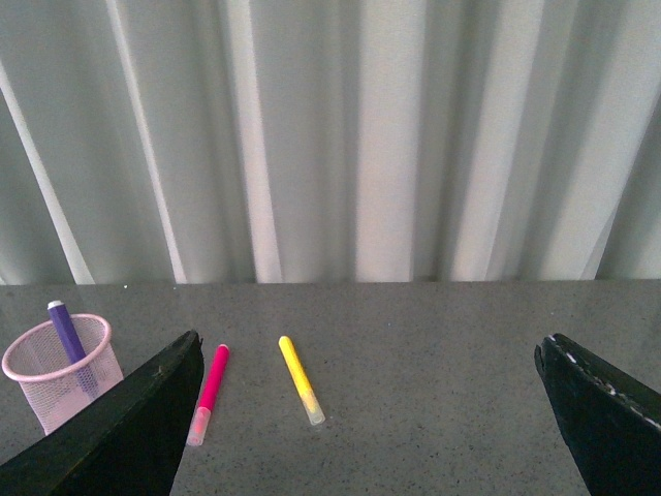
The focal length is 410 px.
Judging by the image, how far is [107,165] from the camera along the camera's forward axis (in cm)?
60.4

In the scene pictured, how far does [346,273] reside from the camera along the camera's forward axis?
0.707 m

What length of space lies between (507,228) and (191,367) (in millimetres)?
625

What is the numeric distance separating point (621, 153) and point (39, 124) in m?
0.775

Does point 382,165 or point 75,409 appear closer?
point 75,409

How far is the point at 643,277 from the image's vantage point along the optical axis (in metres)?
0.678

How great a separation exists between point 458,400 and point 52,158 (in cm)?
60.0

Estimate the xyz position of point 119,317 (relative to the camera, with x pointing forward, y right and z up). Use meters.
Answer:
(0.588, -0.304, -0.093)

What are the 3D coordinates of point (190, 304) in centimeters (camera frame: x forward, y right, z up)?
(61.2, -20.9, -7.6)

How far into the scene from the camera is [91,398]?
386mm

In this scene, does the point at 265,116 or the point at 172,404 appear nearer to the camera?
the point at 172,404

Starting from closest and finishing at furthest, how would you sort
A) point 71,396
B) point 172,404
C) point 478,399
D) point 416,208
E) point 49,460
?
point 49,460, point 172,404, point 71,396, point 478,399, point 416,208

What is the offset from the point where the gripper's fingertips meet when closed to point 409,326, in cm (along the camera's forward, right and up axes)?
(45.6, 9.8, -7.6)

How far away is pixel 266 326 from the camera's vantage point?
0.563 metres

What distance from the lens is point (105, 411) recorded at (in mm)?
70

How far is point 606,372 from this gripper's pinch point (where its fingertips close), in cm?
5.1

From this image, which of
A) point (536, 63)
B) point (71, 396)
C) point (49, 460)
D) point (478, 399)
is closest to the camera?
point (49, 460)

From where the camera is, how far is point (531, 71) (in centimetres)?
50.9

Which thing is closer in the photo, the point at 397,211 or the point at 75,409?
the point at 75,409

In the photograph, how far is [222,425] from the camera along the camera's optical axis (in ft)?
1.375

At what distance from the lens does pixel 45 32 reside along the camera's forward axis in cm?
49.5

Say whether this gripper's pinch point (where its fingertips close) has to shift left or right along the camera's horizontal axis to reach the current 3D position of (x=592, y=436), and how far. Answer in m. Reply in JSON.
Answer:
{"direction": "right", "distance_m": 0.044}

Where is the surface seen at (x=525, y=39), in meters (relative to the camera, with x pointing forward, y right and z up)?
(0.485, 0.231, 0.254)

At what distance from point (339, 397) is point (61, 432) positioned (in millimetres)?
408

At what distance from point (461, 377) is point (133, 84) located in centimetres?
52.4

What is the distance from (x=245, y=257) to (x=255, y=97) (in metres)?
0.271

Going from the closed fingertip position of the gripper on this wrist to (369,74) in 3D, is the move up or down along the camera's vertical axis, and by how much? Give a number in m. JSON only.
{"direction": "up", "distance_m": 0.248}
